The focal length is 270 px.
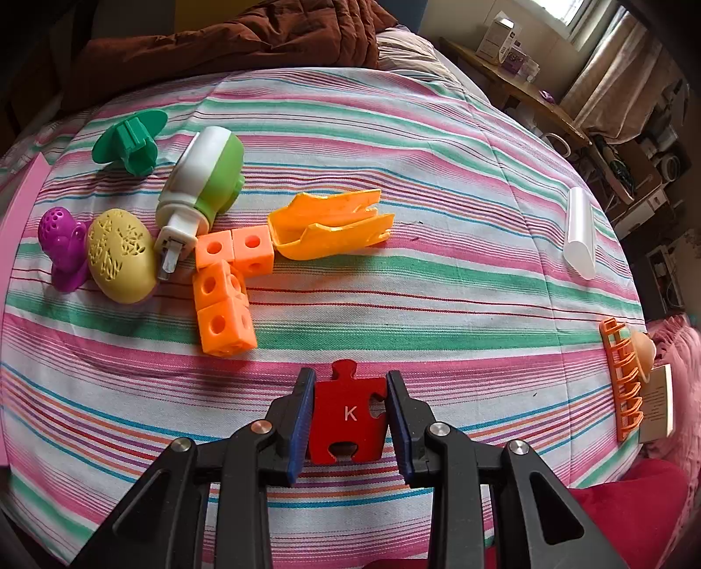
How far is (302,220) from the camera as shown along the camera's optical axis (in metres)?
0.134

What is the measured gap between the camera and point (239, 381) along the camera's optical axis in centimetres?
11.4

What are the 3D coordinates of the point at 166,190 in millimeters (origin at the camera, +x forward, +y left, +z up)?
(101, 89, 57)

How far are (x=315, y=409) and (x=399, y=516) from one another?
7.3cm

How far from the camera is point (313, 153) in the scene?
180 millimetres

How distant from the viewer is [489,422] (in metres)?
0.130

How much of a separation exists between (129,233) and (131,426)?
98 mm

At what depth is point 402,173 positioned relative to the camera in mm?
189

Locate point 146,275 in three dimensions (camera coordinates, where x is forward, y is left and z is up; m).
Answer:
(0.103, 0.097, 0.015)

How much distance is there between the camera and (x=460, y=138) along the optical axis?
234mm

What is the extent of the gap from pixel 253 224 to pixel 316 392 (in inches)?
4.02

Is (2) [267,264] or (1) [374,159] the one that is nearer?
(2) [267,264]

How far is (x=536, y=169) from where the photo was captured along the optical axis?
26.7 centimetres

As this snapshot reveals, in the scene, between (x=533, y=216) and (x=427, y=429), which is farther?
(x=533, y=216)

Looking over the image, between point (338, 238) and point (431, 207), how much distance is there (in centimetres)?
9.1

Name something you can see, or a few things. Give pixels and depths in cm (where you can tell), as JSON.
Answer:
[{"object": "yellow egg", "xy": [121, 258], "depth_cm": 9.6}, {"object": "orange scoop", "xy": [333, 223]}, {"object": "bedspread", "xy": [438, 307], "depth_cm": 15.1}, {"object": "white tube", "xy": [580, 232]}, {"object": "orange rack", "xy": [624, 377]}]

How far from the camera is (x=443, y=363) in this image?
13.8cm
